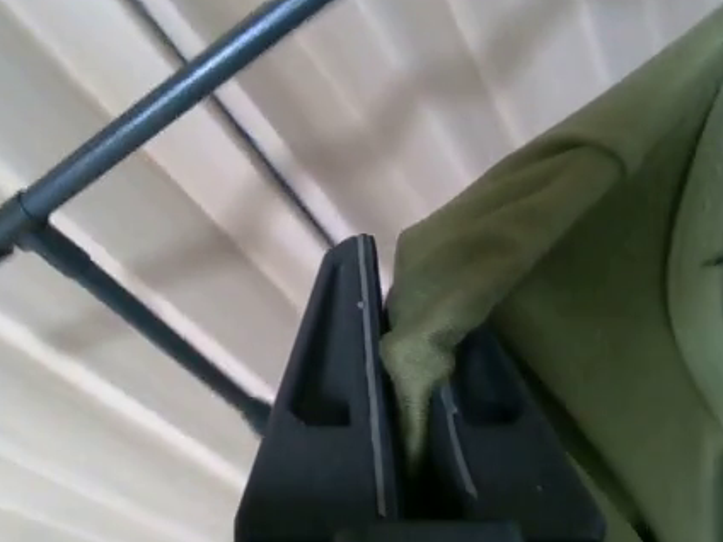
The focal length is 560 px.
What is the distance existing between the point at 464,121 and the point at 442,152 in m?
0.047

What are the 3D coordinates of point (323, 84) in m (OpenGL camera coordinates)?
(-0.045, 0.220, -0.650)

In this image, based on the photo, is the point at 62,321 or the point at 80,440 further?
the point at 80,440

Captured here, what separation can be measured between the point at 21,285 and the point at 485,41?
26.07 inches

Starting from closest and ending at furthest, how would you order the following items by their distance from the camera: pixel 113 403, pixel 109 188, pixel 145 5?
1. pixel 145 5
2. pixel 109 188
3. pixel 113 403

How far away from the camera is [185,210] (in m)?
0.725

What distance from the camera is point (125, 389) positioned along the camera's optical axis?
32.43 inches

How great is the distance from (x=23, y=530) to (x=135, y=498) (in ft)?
1.049

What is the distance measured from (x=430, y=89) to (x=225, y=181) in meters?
0.267

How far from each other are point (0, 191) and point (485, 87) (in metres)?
0.600

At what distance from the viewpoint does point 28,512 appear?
107.5cm

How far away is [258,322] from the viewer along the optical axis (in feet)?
2.741

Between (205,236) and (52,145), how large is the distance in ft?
0.713

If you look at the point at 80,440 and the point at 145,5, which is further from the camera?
the point at 80,440

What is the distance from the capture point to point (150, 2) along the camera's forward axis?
1.697 ft

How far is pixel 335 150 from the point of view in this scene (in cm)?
69.7

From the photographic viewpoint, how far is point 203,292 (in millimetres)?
765

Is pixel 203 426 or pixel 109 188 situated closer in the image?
pixel 109 188

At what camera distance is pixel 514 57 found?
2.196ft

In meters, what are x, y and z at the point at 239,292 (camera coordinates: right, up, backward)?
(-0.179, -0.031, -0.803)

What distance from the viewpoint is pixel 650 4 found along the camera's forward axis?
26.95 inches

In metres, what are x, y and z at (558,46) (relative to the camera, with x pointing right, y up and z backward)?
(0.229, 0.261, -0.648)

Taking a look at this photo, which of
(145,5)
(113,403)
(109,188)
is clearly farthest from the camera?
(113,403)
